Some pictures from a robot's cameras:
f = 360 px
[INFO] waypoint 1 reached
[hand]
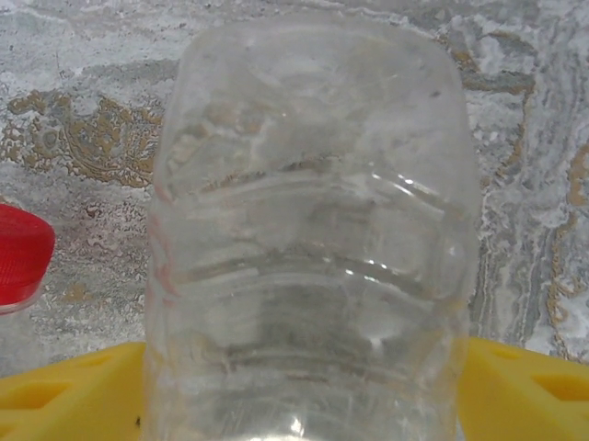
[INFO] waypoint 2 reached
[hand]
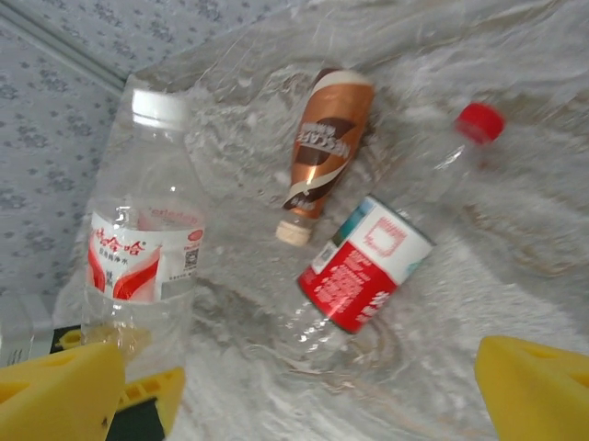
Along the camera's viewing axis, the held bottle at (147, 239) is 19.5 cm out.
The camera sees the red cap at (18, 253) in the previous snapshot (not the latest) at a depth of 8.6 cm.
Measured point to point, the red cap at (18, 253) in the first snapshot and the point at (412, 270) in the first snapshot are 10.1 cm apart.
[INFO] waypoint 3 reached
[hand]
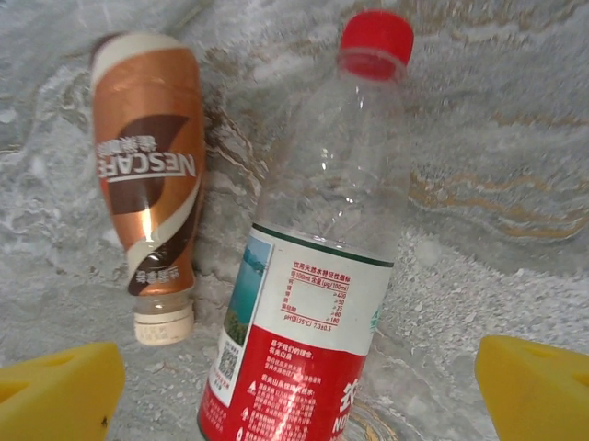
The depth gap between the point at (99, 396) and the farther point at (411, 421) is 8.5 cm.
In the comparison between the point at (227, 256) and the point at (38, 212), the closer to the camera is the point at (227, 256).
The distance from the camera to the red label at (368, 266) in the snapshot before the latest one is 25.4 cm.
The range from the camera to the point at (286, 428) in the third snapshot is 13.3 cm.
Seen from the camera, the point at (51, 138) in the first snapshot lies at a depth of 12.0 cm.
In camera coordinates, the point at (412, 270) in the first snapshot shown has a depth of 10.1 cm.
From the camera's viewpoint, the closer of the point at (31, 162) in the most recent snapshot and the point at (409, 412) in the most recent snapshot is the point at (409, 412) in the most recent snapshot.
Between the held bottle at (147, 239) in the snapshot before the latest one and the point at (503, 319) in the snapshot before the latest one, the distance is 23.9 cm.
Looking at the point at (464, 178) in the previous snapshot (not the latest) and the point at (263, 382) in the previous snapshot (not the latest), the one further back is the point at (263, 382) in the previous snapshot (not the latest).
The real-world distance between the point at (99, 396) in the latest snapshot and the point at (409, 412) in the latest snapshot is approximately 14.1 cm.
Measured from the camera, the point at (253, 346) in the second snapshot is 35.6 cm away.
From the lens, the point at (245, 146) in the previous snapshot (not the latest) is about 45.0 cm away.
